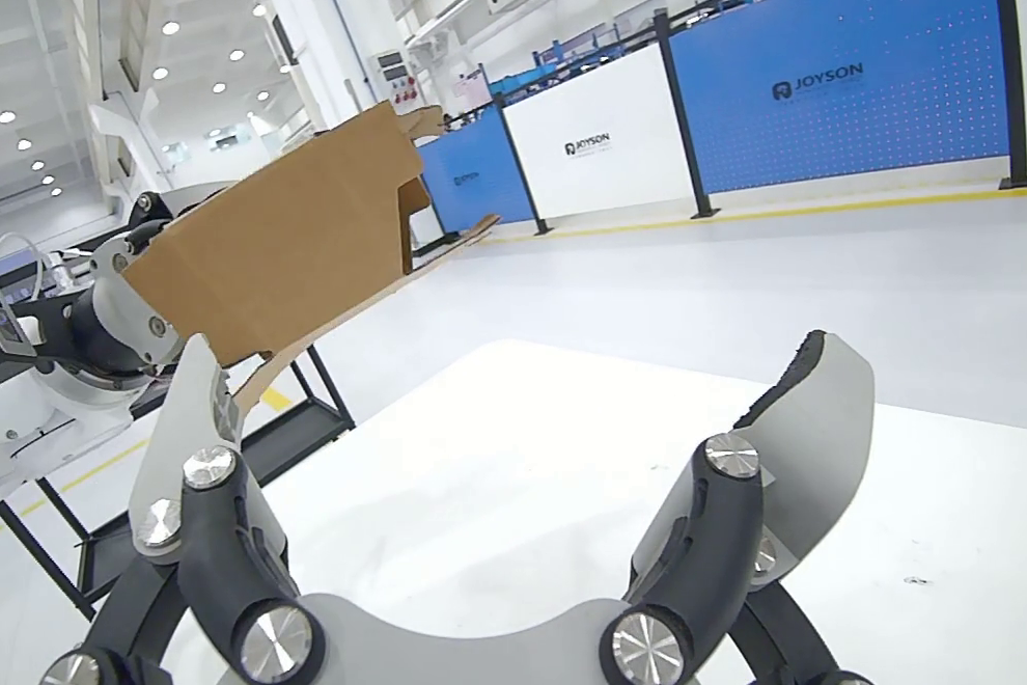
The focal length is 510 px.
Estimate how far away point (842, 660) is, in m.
0.23
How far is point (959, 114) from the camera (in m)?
1.96
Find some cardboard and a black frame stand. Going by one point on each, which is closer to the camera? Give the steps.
Cardboard: at (284, 254), depth ≈ 23.5 cm
Black frame stand: at (311, 422), depth ≈ 149.6 cm
Depths: 23.5 < 149.6
Closer: cardboard
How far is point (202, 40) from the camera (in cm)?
519.4
